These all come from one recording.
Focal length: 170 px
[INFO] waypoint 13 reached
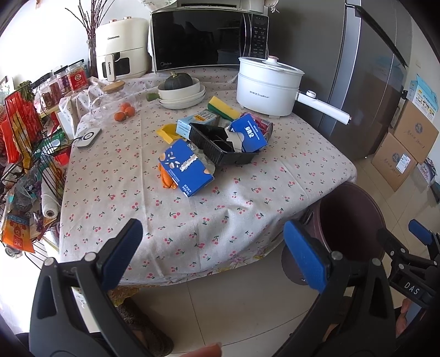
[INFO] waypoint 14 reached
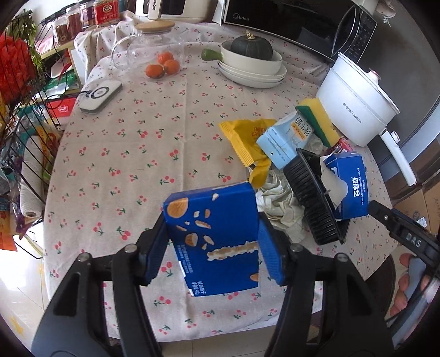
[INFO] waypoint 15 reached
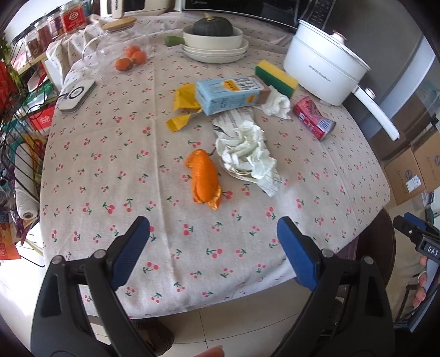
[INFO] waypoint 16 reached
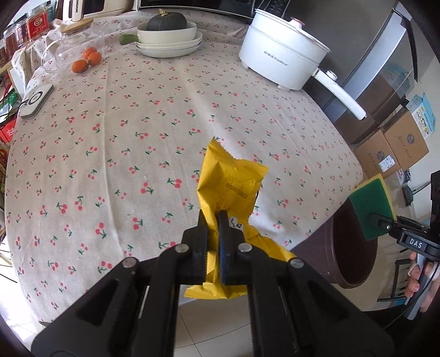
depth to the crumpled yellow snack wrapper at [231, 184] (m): 0.115
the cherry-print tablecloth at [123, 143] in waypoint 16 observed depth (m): 0.205
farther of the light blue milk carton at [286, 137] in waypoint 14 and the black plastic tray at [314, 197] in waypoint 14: light blue milk carton
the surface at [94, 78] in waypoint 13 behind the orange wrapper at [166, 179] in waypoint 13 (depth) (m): 0.230
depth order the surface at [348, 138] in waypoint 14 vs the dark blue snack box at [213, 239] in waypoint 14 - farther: surface at [348, 138] in waypoint 14
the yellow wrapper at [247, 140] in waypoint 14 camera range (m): 0.206
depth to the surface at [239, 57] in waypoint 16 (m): 0.430
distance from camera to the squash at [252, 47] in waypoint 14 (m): 0.287
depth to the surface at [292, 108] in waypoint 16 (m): 0.348
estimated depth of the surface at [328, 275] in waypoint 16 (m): 0.231
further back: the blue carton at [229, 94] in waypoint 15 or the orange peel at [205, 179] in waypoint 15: blue carton
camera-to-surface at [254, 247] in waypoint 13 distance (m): 0.340
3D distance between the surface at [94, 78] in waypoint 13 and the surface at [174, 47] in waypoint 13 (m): 0.406
